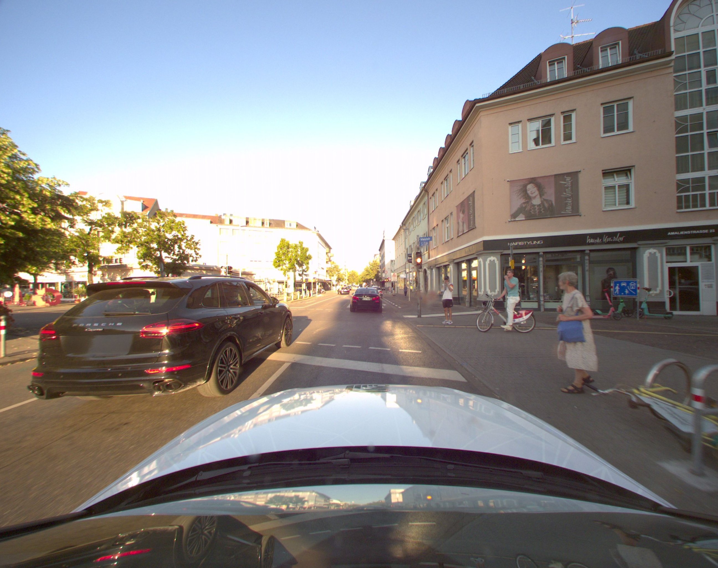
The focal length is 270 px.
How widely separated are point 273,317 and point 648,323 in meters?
12.5

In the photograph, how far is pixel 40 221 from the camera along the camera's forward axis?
8.87 meters

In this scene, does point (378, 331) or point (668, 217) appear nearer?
point (378, 331)

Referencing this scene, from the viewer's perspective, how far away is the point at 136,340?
9.14 ft

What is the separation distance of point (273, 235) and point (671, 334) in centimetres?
7068

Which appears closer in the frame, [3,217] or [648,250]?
[3,217]

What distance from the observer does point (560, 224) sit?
1322cm

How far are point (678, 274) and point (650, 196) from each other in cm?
418

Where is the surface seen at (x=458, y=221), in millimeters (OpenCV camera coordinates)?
(6413, -4071, 18229)

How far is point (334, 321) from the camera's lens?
37.7 ft

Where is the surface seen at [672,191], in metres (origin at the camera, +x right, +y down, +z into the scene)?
(13.48, -3.92, 11.75)

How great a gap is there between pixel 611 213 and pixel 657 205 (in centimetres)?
165

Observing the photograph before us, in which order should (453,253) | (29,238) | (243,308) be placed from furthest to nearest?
1. (453,253)
2. (29,238)
3. (243,308)

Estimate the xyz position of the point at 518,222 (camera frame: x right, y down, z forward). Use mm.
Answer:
(7985, -3056, 13882)

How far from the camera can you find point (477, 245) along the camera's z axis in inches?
595

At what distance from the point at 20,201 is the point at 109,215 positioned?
19.9 meters

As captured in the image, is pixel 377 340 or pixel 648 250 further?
pixel 648 250

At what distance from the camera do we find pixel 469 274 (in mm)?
16962

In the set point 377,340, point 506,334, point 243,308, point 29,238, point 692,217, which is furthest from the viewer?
point 692,217

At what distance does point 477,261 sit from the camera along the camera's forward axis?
1497 centimetres

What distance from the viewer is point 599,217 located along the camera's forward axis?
12.7 m

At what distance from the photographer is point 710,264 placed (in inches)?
449

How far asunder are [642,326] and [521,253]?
240 inches
